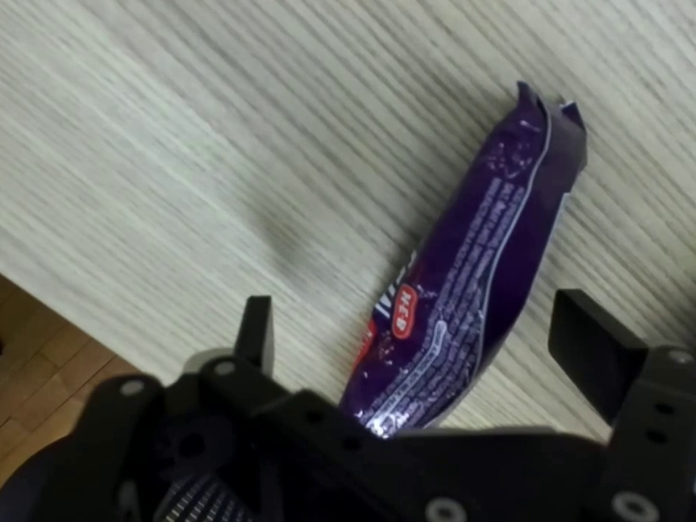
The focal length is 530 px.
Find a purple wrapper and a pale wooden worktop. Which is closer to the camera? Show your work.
Purple wrapper: pixel (469, 272), depth ~ 14.6 cm
Pale wooden worktop: pixel (135, 181), depth ~ 17.6 cm
Comparison: 14.6 < 17.6
Answer: purple wrapper
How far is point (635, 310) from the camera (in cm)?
17.9
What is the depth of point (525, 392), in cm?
19.5
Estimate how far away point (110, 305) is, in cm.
19.7
